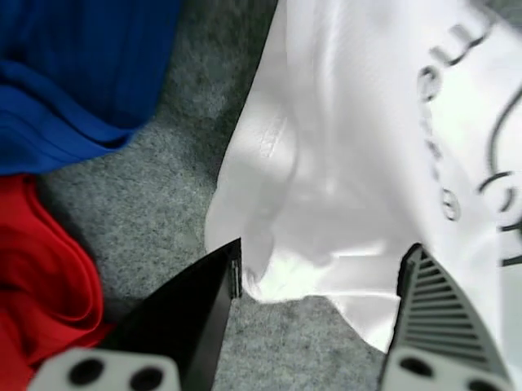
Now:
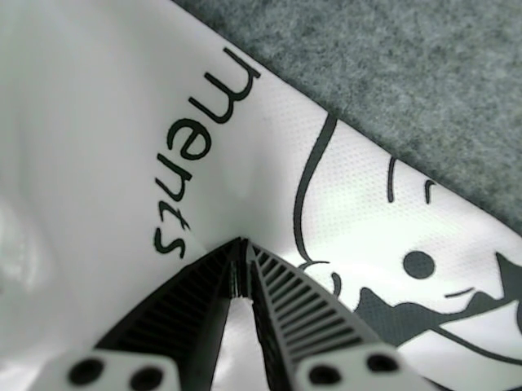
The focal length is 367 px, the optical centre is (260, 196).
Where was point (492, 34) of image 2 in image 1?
out of view
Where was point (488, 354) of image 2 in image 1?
out of view
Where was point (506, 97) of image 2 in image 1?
out of view
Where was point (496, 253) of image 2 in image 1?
out of view
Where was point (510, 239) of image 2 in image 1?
out of view
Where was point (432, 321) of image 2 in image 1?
out of view
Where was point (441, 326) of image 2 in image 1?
out of view
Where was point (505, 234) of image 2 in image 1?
out of view
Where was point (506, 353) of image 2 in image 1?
out of view
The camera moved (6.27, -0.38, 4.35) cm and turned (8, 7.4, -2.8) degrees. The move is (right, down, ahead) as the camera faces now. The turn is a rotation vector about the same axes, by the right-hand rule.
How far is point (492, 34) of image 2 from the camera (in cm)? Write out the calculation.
Match in image 1: out of view, so can't triangulate
Estimated depth: about 11.7 cm
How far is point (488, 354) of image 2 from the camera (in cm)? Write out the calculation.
Match in image 1: out of view, so can't triangulate
Estimated depth: about 15.5 cm
